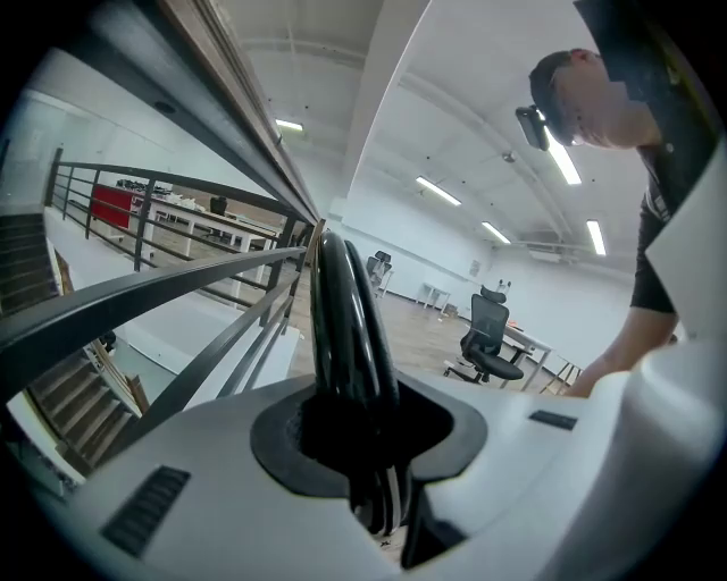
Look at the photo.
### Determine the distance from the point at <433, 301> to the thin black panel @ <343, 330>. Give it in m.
6.075 metres

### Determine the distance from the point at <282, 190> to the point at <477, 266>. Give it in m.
6.810 metres

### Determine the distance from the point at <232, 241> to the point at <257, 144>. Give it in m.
4.639 metres

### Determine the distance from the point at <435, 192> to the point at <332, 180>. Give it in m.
2.849 metres

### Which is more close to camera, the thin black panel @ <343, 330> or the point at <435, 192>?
the thin black panel @ <343, 330>

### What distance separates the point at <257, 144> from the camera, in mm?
158 millimetres

